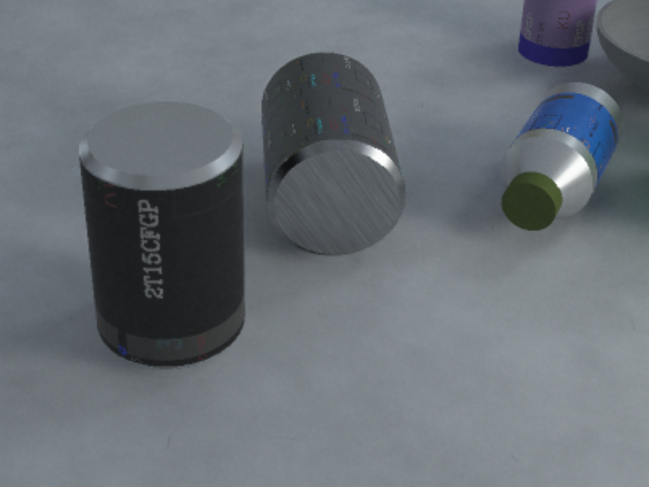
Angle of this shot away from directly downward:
54 deg
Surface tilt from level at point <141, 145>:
0 deg
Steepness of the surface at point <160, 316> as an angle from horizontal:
90 deg
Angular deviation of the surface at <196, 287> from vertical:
0 deg
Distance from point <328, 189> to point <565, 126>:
14.6 centimetres
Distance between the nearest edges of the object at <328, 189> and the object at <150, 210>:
3.7 centimetres
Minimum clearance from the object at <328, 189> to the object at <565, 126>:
5.5 centimetres
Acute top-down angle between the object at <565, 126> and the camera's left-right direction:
64 deg
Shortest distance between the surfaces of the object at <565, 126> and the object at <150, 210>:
15.4 centimetres
